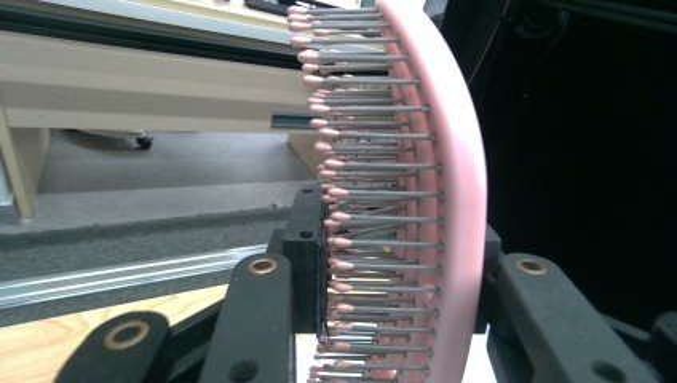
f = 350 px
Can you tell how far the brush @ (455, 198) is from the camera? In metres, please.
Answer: It's about 0.073 metres away.
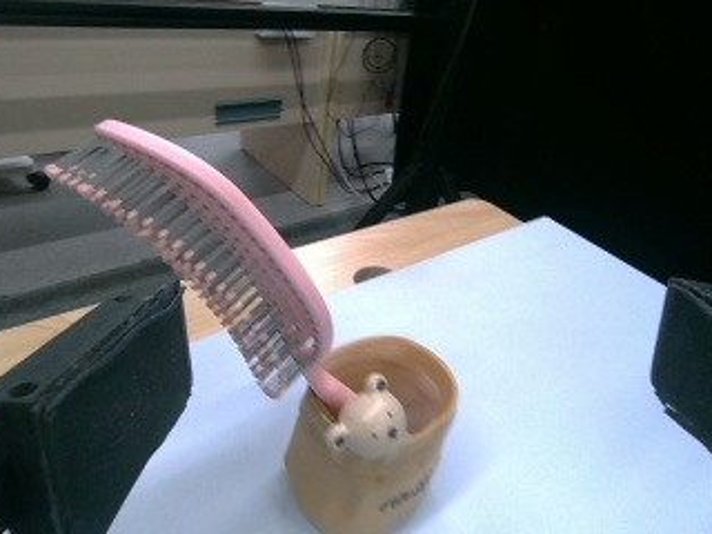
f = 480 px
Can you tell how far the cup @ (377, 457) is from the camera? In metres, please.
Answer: It's about 0.200 metres away.
